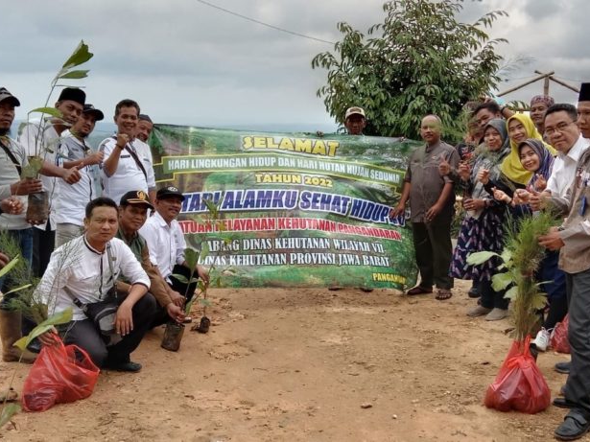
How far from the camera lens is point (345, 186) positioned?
658cm

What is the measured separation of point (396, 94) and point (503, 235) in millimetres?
3713

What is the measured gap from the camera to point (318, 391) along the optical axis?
409 cm

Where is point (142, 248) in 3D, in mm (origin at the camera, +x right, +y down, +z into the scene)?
(-1050, 191, 4635)

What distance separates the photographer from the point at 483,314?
5.91 meters

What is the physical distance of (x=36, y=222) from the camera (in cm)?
414

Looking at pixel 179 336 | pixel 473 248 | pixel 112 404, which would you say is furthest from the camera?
pixel 473 248

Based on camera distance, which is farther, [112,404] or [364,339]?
[364,339]

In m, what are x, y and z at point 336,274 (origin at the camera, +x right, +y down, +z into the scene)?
(0.39, 0.51, 6.41)

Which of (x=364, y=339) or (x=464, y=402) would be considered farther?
(x=364, y=339)

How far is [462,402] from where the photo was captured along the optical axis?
3895 millimetres

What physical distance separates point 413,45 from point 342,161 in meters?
2.90

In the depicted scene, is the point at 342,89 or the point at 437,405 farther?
the point at 342,89

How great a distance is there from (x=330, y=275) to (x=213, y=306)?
114cm

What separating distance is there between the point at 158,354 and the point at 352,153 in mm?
2959

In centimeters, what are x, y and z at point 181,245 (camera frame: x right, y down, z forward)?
(-87, 19, 518)

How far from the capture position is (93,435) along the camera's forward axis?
134 inches

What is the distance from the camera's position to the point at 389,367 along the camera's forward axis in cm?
452

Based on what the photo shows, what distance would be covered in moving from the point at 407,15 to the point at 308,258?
4053 mm

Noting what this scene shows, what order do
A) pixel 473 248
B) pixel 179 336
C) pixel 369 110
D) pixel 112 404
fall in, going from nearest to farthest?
pixel 112 404, pixel 179 336, pixel 473 248, pixel 369 110

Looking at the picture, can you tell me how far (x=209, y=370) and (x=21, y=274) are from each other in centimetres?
133

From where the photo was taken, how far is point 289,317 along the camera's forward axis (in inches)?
231

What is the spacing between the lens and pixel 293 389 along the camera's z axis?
4.13 metres
